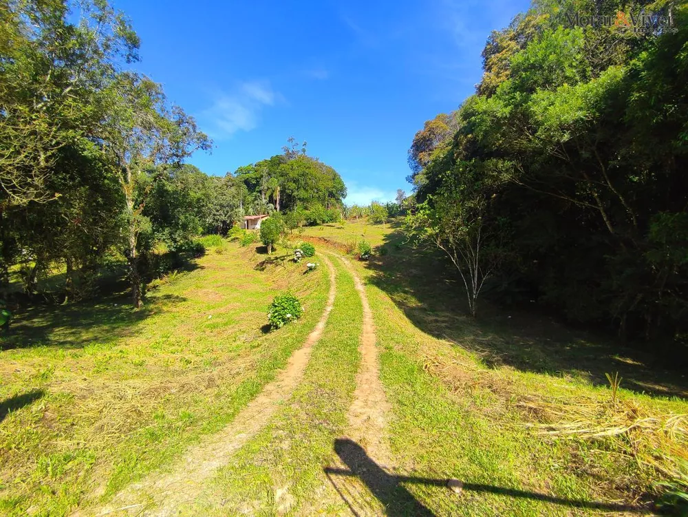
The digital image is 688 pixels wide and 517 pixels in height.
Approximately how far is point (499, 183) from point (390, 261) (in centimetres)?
1257

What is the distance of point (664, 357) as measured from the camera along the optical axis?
10.2 m

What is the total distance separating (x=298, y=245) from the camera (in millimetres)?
29188

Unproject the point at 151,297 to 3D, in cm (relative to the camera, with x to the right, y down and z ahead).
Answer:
(-1423, 289, 2162)

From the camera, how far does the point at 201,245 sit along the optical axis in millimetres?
40375

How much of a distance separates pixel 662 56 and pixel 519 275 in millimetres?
10221

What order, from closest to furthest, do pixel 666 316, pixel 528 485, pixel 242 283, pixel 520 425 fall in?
1. pixel 528 485
2. pixel 520 425
3. pixel 666 316
4. pixel 242 283

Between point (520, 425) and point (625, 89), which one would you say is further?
point (625, 89)

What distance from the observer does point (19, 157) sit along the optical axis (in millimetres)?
7469

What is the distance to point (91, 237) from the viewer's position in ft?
42.5

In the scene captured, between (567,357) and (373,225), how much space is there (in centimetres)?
4070

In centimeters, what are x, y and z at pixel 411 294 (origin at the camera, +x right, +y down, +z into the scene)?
(415, 221, 1812)

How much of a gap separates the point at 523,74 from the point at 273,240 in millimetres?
27352

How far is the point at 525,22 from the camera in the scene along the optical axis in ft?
93.5

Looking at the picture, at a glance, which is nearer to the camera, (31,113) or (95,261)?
(31,113)

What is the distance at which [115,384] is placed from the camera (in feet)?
21.6

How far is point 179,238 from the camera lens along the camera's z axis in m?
26.0

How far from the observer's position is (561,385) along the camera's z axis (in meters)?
7.23

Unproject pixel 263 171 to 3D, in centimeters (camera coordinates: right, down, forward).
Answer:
(-1967, -2126, 7138)

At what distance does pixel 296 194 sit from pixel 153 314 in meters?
48.8

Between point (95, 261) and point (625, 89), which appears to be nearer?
point (625, 89)

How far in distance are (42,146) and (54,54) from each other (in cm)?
314

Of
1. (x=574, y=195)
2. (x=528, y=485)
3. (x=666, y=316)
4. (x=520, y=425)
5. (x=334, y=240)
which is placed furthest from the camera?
(x=334, y=240)
